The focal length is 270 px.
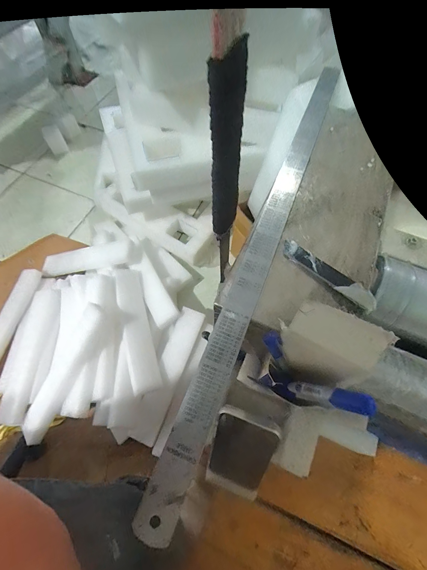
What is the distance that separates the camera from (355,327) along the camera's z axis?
0.195m

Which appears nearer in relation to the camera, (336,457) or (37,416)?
(336,457)

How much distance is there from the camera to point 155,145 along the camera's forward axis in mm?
770

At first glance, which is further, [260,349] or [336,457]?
[336,457]

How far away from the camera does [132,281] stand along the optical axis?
818 mm

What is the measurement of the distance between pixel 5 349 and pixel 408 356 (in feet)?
3.304

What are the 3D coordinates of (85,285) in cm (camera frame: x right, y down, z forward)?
(-37.7, 0.1, 78.3)

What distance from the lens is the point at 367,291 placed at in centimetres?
24.6

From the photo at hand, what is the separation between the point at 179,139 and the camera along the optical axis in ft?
2.582

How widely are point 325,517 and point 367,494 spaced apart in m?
0.079

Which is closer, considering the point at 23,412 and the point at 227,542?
the point at 227,542

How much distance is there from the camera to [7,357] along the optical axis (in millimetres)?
794

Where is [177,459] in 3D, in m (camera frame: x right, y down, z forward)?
(-0.027, 0.128, 0.195)

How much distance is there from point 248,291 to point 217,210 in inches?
3.28

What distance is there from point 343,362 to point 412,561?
43.0 cm

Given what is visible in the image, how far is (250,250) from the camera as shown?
0.270 meters

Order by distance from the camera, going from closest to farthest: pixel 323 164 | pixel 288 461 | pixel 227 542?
pixel 288 461, pixel 323 164, pixel 227 542

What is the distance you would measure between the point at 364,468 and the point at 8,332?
39.38 inches

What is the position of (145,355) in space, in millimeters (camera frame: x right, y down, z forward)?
(-197, 202, 768)

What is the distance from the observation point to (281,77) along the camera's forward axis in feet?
2.192

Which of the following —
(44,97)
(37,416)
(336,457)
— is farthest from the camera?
(44,97)

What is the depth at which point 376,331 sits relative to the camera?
0.622 ft

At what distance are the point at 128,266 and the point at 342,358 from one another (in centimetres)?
73.7
